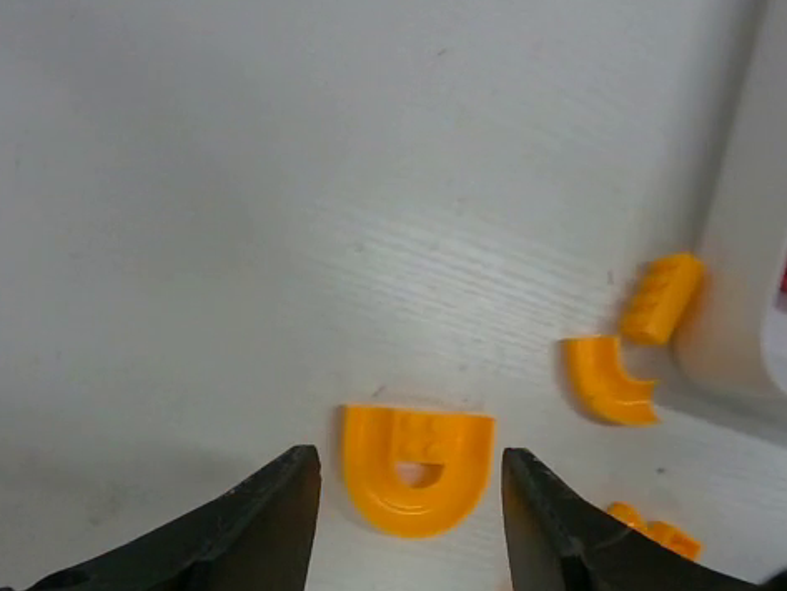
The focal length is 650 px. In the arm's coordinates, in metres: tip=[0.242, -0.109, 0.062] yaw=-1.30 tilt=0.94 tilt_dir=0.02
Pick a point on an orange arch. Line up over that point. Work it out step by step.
Orange arch: at (418, 456)
Going straight down, the gripper lands at: (375, 446)
Gap right in the picture ≈ 0.013 m
Gap up in the picture ≈ -0.003 m
Picture right, in the arm's axes = (cos(yaw), sin(yaw)) = (cos(-1.30), sin(-1.30)) = (0.267, -0.964)
Picture up, in the arm's axes = (-sin(yaw), cos(yaw)) = (0.964, 0.267)
Move = gap right × picture right + gap up × picture up = 0.013 × (0.267, -0.964) + (-0.003) × (0.964, 0.267) = (0.001, -0.013) m
New position = tip + move = (0.242, -0.109) + (0.001, -0.013) = (0.243, -0.122) m
Length of the move = √(0.001² + (-0.013)²) = 0.013 m
Already lined up (within 0.02 m)? 0.013 < 0.02, so yes
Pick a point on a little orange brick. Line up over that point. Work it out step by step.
Little orange brick: at (661, 298)
Going straight down, the gripper lands at: (375, 446)
Gap right in the picture ≈ 0.096 m
Gap up in the picture ≈ 0.047 m
Picture right, in the arm's axes = (cos(yaw), sin(yaw)) = (cos(-1.30), sin(-1.30)) = (0.267, -0.964)
Picture up, in the arm's axes = (-sin(yaw), cos(yaw)) = (0.964, 0.267)
Move = gap right × picture right + gap up × picture up = 0.096 × (0.267, -0.964) + 0.047 × (0.964, 0.267) = (0.071, -0.080) m
New position = tip + move = (0.242, -0.109) + (0.071, -0.080) = (0.313, -0.189) m
Length of the move = √(0.071² + (-0.080)²) = 0.107 m
Already lined up (within 0.02 m)? 0.107 ≥ 0.02, so no
